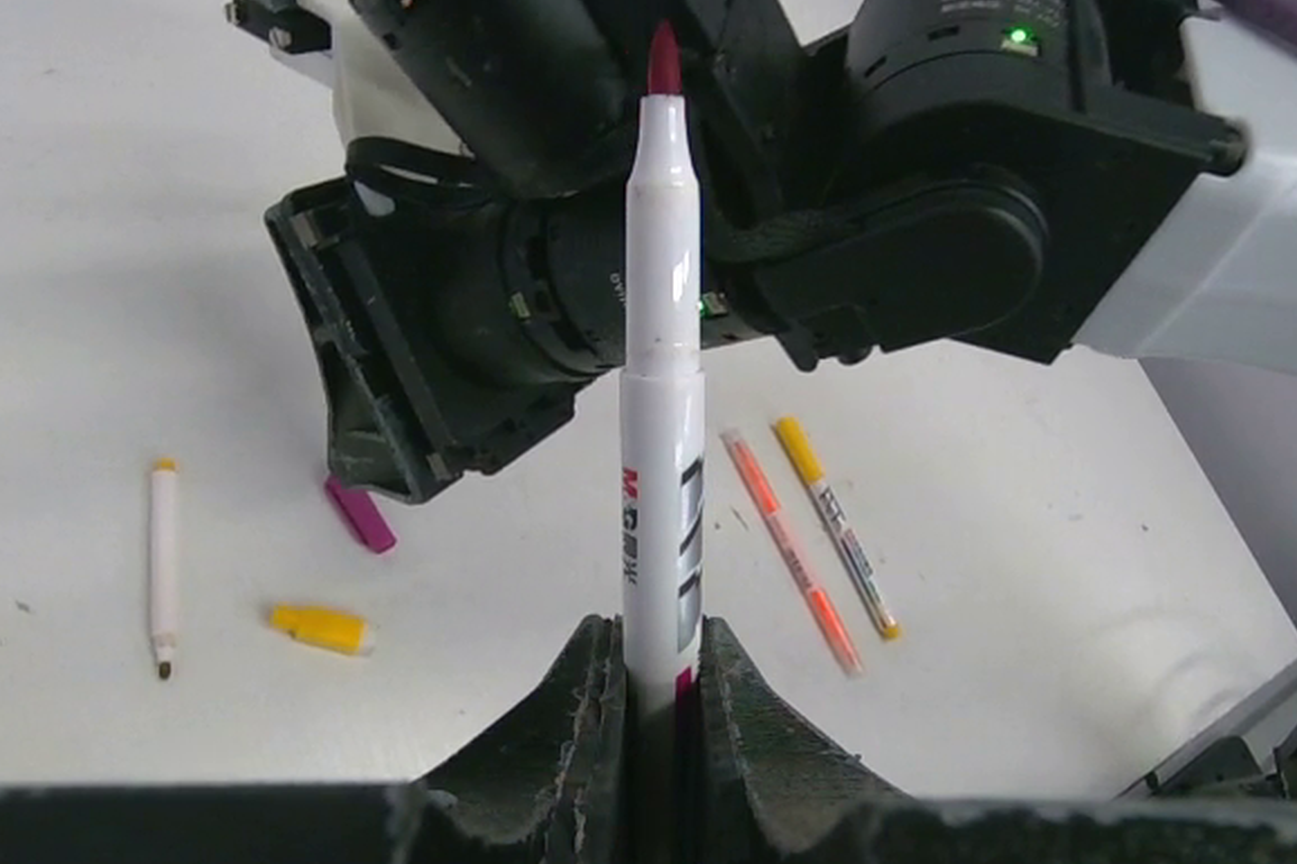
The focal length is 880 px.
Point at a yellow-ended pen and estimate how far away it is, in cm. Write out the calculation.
Pixel: (790, 436)
Edge pixels: (782, 418), (893, 638)
Apparent span = sqrt((893 - 782)^2 + (638 - 418)^2) = 246 px
Physical span ≈ 14.1 cm
Distance from the camera = focal length * physical span / apparent span = 880 * 14.1 / 246 = 50.4 cm
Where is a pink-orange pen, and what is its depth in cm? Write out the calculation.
Pixel: (741, 454)
Edge pixels: (728, 429), (857, 673)
Apparent span = sqrt((857 - 728)^2 + (673 - 429)^2) = 276 px
Physical span ≈ 15.2 cm
Distance from the camera = focal length * physical span / apparent span = 880 * 15.2 / 276 = 48.5 cm
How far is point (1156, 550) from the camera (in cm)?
65.6
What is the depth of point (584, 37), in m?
0.174
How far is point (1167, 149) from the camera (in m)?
0.156
